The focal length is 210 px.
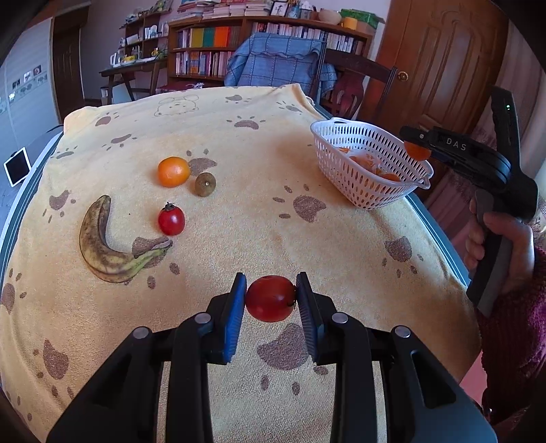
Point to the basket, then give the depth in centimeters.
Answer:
(362, 170), 20.6 centimeters

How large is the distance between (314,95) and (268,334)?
1172 millimetres

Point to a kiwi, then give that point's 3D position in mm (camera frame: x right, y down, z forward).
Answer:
[205,184], at (-75, -46, 228)

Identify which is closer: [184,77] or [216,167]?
[216,167]

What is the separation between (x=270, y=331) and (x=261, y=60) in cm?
130.1

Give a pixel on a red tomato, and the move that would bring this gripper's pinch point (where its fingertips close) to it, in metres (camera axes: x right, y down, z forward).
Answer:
(270, 298), offset (0.000, 0.004, -0.024)

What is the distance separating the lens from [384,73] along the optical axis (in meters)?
0.736

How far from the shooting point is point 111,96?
1.737m

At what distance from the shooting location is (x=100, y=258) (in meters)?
0.142

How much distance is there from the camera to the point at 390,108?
1107 mm

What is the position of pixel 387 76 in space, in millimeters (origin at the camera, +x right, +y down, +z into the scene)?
(583, -742, 737)

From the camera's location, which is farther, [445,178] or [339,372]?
[445,178]

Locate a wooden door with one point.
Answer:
[440,58]

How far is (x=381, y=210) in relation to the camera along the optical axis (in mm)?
271

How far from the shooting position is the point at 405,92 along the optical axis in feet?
3.185

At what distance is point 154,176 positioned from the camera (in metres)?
0.247

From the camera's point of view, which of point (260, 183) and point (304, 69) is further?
point (304, 69)

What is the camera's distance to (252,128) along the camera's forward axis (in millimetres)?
356

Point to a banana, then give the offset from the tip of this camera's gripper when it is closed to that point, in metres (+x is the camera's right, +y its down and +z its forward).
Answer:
(102, 245), offset (-0.161, -0.015, 0.022)

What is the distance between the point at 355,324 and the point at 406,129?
0.234 m

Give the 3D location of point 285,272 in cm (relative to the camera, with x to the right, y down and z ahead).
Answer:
(1.4, 4.6, 19.8)

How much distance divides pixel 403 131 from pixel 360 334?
9.36 inches

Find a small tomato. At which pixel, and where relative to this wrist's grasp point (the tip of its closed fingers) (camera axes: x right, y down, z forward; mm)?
(171,220), offset (-96, -38, 56)
